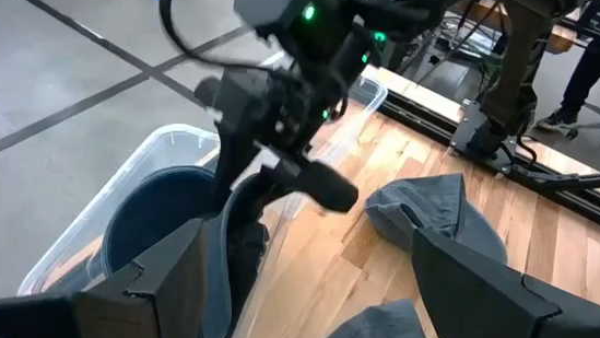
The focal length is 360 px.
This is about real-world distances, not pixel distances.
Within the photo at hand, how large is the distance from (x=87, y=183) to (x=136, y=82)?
0.772 metres

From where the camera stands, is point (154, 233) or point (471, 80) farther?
point (471, 80)

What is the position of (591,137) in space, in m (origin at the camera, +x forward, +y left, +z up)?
(2.467, -2.059, 0.223)

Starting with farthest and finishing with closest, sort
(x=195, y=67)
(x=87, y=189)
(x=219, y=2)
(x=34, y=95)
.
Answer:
(x=219, y=2) > (x=195, y=67) > (x=34, y=95) > (x=87, y=189)

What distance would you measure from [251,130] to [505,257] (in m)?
0.471

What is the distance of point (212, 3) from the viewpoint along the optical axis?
285.7cm

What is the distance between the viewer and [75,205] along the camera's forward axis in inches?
56.91

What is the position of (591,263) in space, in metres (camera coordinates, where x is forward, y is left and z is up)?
(0.600, -0.509, -0.164)

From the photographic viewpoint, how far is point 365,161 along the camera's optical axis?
0.681 m

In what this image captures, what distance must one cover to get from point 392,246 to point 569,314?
51.4 centimetres

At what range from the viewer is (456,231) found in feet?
1.873

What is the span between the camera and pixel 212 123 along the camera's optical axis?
1922 mm

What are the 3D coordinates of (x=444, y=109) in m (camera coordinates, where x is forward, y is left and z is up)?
(0.842, -0.343, 0.140)

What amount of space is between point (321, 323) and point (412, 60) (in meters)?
2.218

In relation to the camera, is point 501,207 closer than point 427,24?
No

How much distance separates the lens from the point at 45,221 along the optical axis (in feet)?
4.505

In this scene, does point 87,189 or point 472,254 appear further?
point 87,189

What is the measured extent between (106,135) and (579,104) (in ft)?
9.762

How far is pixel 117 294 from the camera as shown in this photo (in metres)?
0.060

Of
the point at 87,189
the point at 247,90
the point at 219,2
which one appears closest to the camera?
the point at 247,90

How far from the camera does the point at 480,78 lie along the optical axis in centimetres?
245.1

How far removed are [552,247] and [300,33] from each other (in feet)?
2.015

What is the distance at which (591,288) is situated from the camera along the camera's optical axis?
0.562m
